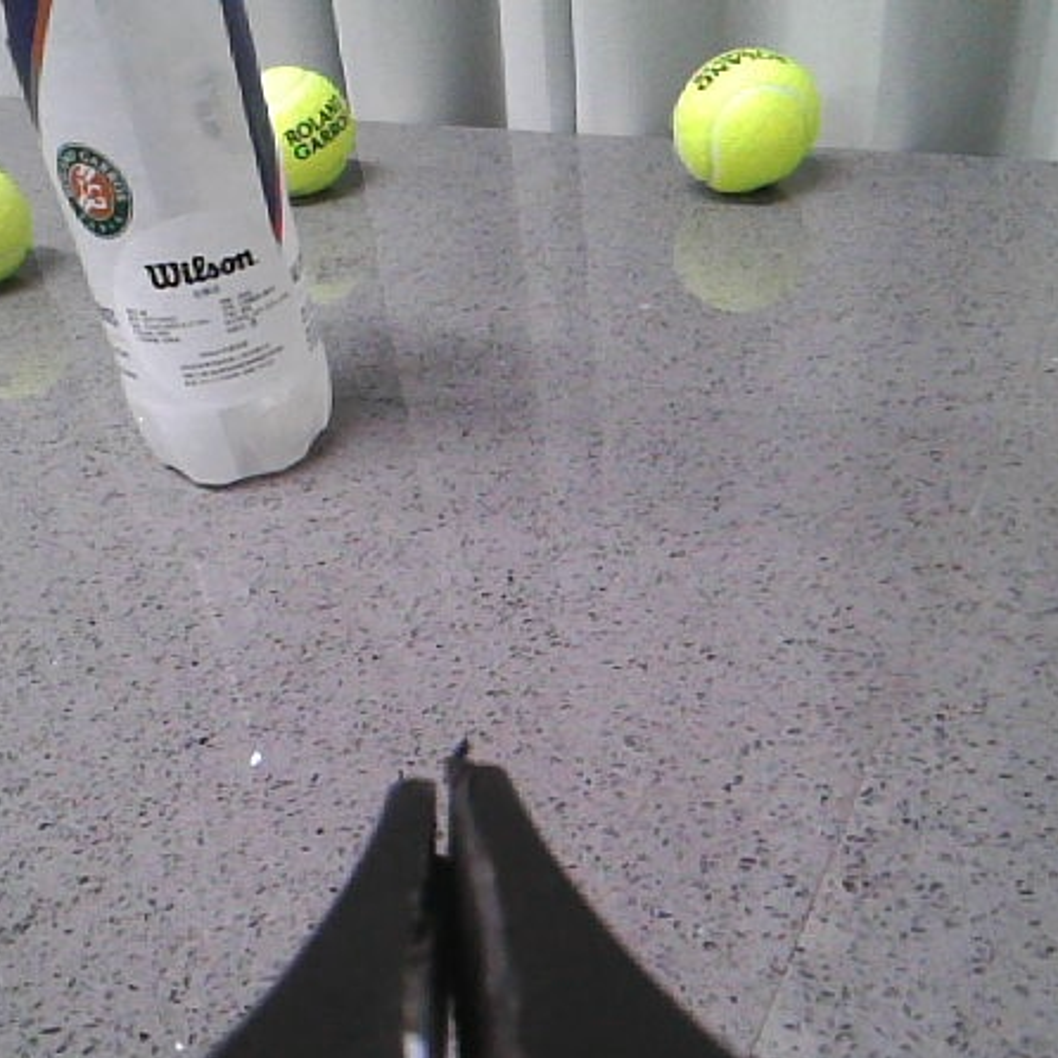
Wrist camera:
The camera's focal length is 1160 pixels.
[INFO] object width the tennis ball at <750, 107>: 2.7 inches
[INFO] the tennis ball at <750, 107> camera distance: 21.8 inches
